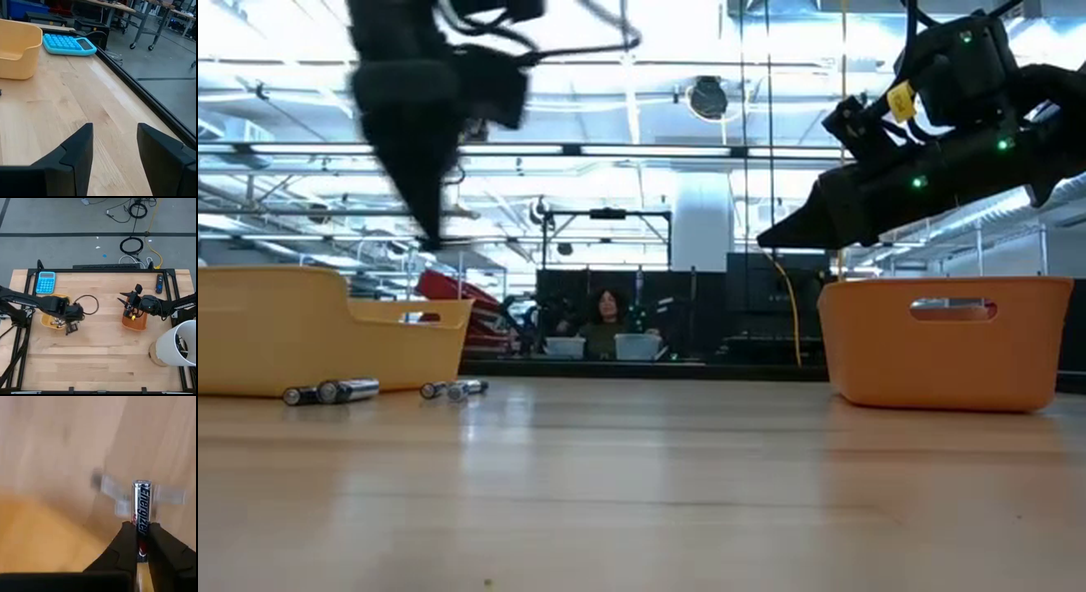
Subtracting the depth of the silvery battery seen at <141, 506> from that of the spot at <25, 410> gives one hundred twenty-nine millimetres.
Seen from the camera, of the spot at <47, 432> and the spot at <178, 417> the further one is the spot at <47, 432>.
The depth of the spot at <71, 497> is two hundred seventeen millimetres.
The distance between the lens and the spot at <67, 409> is two hundred thirteen millimetres.
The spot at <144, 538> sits ninety-five millimetres from the camera.
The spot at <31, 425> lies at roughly two hundred twenty-three millimetres from the camera.
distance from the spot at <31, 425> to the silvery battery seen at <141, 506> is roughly one hundred seventy-five millimetres
